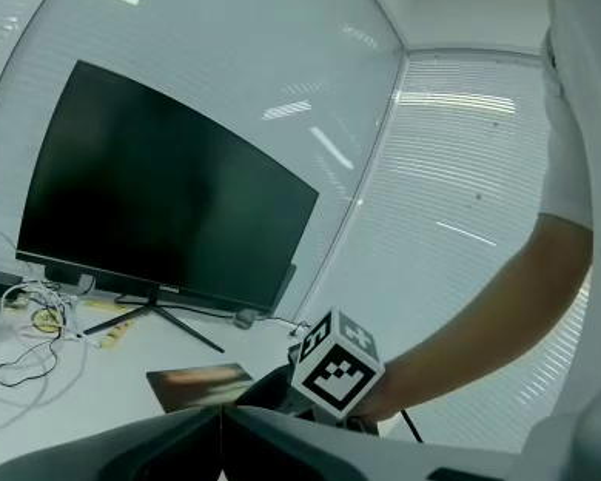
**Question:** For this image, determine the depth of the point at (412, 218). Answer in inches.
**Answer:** 40 in from the camera.

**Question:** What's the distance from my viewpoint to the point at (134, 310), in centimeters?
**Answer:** Depth: 41 cm.

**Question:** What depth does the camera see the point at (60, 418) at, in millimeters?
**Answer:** The point at (60, 418) sits about 118 mm away.

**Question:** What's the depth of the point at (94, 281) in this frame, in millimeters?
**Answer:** About 398 mm from the camera.

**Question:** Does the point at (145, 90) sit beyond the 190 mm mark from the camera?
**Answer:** Yes.

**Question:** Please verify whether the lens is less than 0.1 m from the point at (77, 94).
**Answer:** No.

